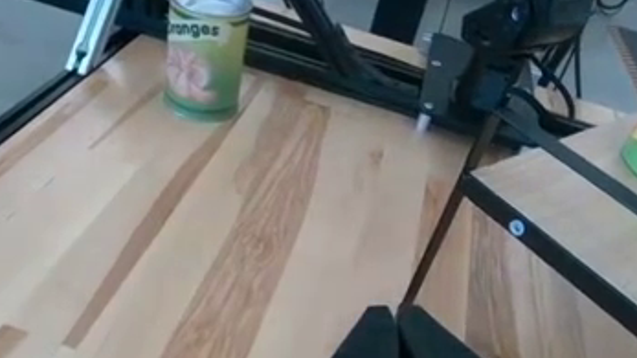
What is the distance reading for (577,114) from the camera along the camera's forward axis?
0.691m

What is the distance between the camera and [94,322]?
0.343 meters

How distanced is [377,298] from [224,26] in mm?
248

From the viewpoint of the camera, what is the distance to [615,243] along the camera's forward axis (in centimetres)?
25.9

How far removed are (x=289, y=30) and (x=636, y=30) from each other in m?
3.470

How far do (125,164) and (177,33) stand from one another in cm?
11.5

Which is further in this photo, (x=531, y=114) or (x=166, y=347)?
(x=531, y=114)

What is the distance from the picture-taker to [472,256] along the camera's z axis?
1.525ft

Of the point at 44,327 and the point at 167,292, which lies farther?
the point at 167,292

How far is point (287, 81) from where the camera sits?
2.068 feet

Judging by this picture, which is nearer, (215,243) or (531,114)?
(215,243)

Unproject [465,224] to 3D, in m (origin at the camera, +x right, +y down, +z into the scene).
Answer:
(0.123, 0.039, 0.494)

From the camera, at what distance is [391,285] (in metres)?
0.420

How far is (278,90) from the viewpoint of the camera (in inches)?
24.12

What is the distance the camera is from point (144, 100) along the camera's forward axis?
0.544 m

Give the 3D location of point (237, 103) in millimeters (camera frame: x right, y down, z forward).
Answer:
(-76, -70, 573)

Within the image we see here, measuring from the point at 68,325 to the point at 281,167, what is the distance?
22.3cm

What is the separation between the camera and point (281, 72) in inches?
25.03

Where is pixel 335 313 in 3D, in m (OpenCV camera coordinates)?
(0.011, 0.089, 0.388)

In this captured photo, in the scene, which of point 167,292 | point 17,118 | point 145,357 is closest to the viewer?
point 145,357

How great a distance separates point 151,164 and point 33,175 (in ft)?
0.278

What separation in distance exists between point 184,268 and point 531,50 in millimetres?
366

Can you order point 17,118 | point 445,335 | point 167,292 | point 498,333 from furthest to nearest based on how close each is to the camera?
1. point 17,118
2. point 498,333
3. point 167,292
4. point 445,335
